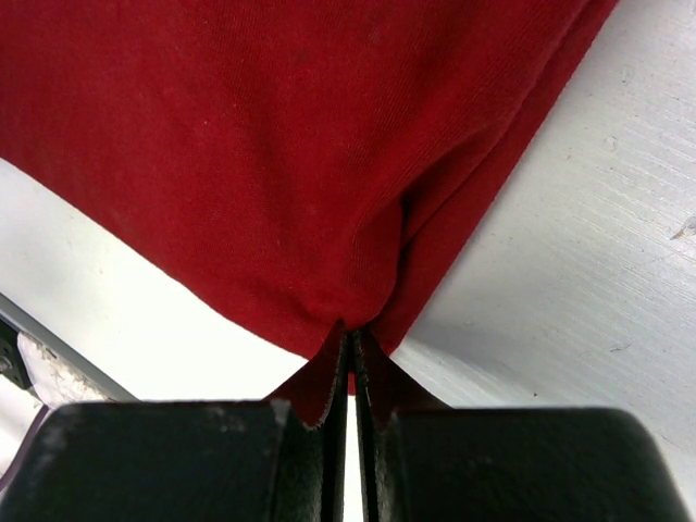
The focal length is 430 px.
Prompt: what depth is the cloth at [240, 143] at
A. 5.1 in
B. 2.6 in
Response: A

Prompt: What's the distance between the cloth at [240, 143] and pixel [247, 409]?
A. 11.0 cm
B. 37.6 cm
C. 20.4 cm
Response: A

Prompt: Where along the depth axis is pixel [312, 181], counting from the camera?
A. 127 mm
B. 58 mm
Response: A

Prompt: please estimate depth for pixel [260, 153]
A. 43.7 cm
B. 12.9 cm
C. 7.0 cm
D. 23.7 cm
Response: B

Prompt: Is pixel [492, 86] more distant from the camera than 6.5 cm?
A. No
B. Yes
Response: B

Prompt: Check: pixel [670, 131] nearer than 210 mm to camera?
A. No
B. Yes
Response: B

